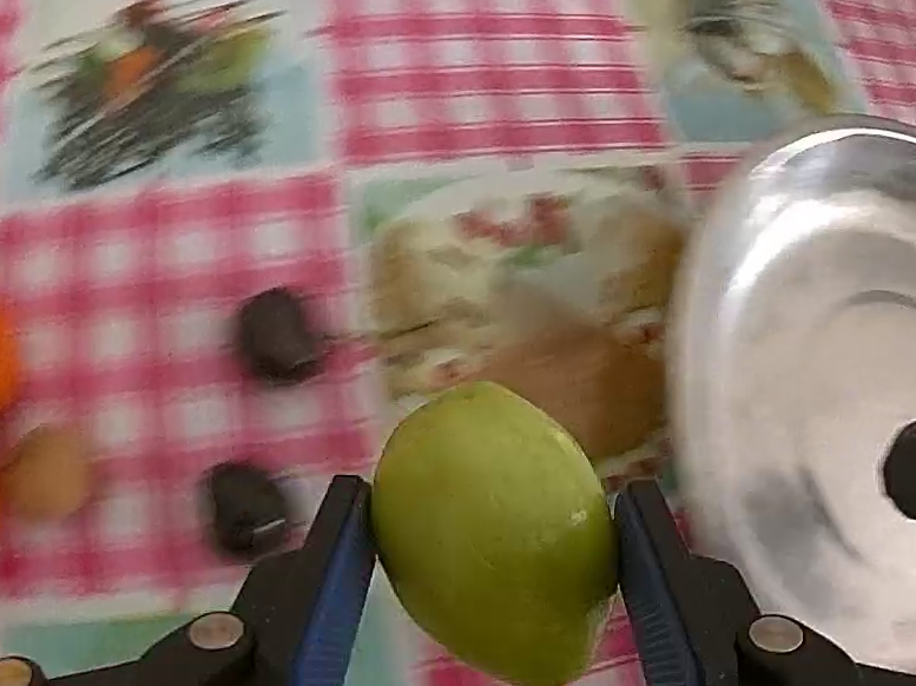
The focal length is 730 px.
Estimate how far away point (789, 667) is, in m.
0.070
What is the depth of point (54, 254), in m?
0.200
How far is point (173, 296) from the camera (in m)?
0.203
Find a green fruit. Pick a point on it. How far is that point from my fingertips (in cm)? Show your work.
Where the fingertips would meet: at (485, 492), depth ~ 13.1 cm
Green fruit: at (489, 519), depth ~ 10.2 cm
Forward = object depth - fingertip depth = 10.2 - 13.1 = -2.9 cm
Right of the fingertips ~ 0.1 cm
Down from the fingertips ~ -0.3 cm
Distance = sqrt(forward**2 + right**2 + down**2) = sqrt((-2.9)**2 + 0.1**2 + (-0.3)**2) = 2.9 cm
